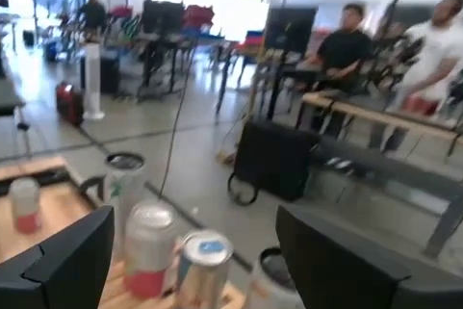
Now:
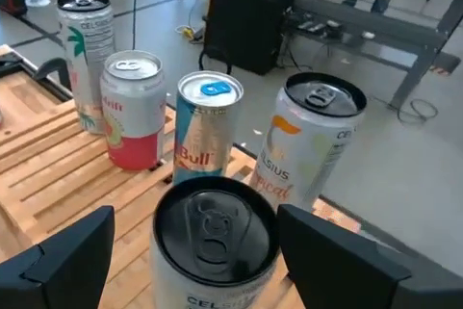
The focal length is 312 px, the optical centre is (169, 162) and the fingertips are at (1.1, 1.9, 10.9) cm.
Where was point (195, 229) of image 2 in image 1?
out of view
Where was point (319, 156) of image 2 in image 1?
out of view
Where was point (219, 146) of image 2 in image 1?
[210, 295]
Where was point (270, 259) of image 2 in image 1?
out of view
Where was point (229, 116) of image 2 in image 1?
[219, 272]
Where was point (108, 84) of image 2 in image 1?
[131, 226]
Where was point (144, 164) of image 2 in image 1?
[153, 293]
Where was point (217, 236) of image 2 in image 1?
out of view
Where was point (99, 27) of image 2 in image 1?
[133, 180]
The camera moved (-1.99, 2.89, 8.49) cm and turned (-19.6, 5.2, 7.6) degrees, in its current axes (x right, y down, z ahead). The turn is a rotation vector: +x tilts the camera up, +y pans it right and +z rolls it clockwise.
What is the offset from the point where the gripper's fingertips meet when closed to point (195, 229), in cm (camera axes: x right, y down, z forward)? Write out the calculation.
In image 1: out of view, so can't triangulate
Depth: about 11.4 cm
Right of the camera = (x - centre x) * depth / focal length = (195 - 169) * 11.4 / 312 = 1.0 cm
Down from the camera = (y - centre y) * depth / focal length = (229 - 162) * 11.4 / 312 = 2.4 cm
Offset = (right, down, depth) - fingertips = (1.0, 2.4, 11.4) - (1.1, 1.9, 10.9) = (-0.1, 0.5, 0.5) cm
If I closed now, would that point be between the fingertips? yes
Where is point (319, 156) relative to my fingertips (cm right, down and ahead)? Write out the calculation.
In image 1: out of view, so can't triangulate
Depth: about 21.1 cm
Right of the camera = (x - centre x) * depth / focal length = (319 - 169) * 21.1 / 312 = 10.1 cm
Down from the camera = (y - centre y) * depth / focal length = (156 - 162) * 21.1 / 312 = -0.4 cm
Offset = (right, down, depth) - fingertips = (10.1, -0.4, 21.1) - (1.1, 1.9, 10.9) = (9.0, -2.3, 10.2) cm
If I closed now, would that point be between the fingertips? no
